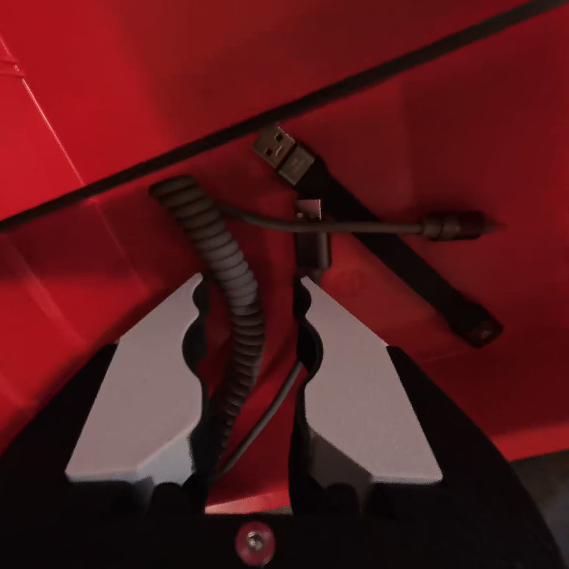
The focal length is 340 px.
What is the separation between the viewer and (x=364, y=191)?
144 mm

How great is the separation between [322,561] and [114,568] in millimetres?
29

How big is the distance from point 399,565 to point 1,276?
113 mm

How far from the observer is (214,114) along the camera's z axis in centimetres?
12.9

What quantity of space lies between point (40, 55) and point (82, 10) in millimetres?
22

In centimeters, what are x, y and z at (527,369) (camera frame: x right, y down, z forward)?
(10.9, 4.0, 16.1)

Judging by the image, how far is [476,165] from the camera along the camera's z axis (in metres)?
0.143

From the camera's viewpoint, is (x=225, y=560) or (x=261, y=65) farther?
(x=261, y=65)

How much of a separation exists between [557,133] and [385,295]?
0.277 ft

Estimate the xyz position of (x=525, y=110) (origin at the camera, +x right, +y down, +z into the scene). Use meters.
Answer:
(0.086, -0.062, 0.137)

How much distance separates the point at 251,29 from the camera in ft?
0.396

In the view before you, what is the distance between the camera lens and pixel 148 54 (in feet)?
0.395

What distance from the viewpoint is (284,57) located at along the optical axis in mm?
125

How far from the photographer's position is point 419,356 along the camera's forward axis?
0.580 feet

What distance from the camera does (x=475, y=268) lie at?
160 mm

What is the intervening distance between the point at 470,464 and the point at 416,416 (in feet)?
0.042

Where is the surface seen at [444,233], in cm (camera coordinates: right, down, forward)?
(6.2, -1.9, 14.1)

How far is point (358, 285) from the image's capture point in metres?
0.160

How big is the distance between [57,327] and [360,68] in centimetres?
13.6
